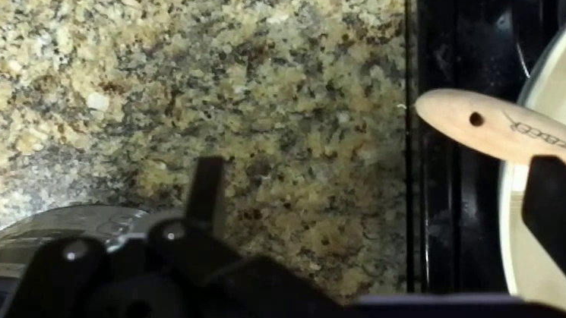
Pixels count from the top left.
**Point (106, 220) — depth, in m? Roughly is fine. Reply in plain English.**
Looking through the camera, point (106, 220) is about 0.31 m away.

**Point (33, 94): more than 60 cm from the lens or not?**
nope

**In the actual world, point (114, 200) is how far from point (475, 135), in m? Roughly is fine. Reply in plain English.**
The distance of point (114, 200) from point (475, 135) is about 0.27 m.

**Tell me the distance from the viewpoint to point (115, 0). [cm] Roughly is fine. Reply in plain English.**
The z-distance from the camera to point (115, 0) is 37 cm.

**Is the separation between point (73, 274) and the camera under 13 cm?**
yep

